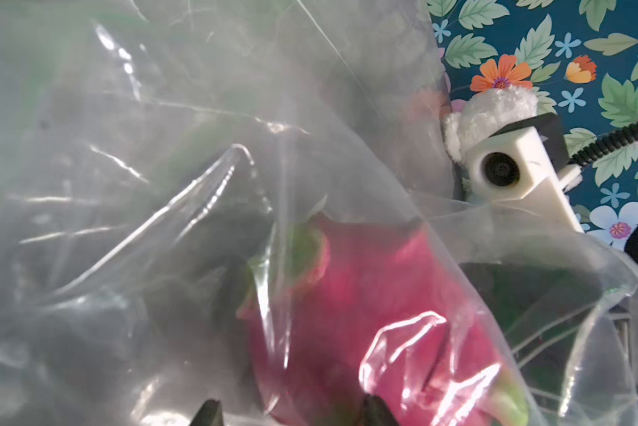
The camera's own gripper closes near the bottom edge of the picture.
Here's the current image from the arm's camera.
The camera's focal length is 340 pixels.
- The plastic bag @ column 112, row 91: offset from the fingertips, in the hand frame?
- 2.7 inches to the left, then 2.8 inches up, then 2.7 inches forward
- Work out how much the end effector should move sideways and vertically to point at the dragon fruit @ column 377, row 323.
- 0.9 inches to the right, then 0.8 inches up
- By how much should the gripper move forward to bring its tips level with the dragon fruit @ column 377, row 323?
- around 0.4 inches
